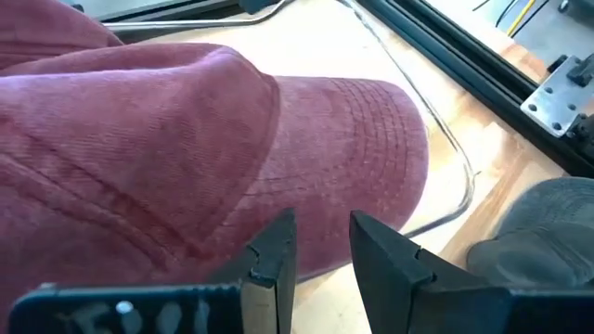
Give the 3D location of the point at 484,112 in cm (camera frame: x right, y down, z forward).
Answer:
(22.3, -6.9, 35.9)

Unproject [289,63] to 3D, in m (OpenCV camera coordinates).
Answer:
(-0.012, -0.118, 0.333)

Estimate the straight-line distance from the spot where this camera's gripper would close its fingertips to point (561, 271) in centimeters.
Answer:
19.9

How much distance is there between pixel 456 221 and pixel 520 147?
0.148 meters

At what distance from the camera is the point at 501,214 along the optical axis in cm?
28.2

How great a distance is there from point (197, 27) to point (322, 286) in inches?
11.28

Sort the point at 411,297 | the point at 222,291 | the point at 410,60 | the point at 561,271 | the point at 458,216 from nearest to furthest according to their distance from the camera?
the point at 222,291 < the point at 411,297 < the point at 561,271 < the point at 458,216 < the point at 410,60

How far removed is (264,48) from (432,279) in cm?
32.5

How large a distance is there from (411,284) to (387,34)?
1.355 feet

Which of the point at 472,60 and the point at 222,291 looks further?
the point at 472,60

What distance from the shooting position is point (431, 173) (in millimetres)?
291

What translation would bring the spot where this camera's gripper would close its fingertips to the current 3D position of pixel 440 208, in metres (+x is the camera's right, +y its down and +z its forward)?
(0.118, 0.016, 0.163)

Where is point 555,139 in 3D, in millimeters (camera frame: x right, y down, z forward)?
(279, -33, 324)

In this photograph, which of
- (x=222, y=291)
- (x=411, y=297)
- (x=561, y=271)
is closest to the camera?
(x=222, y=291)

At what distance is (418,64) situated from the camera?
0.384 metres

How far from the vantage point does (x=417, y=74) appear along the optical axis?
1.222 feet

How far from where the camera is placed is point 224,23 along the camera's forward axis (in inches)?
13.14

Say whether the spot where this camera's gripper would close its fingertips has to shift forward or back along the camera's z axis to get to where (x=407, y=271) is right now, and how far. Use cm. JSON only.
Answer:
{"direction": "back", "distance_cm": 4.5}

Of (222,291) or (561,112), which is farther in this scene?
(561,112)

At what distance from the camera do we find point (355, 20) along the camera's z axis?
0.408 meters

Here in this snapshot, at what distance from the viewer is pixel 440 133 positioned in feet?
1.067

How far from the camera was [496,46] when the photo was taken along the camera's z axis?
0.446 meters

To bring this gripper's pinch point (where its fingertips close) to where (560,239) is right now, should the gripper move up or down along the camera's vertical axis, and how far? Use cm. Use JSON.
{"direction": "down", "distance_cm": 3.4}

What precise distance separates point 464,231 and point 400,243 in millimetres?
224

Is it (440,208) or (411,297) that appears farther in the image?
(440,208)

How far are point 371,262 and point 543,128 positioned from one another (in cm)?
36.0

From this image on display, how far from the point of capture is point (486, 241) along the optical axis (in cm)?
25.2
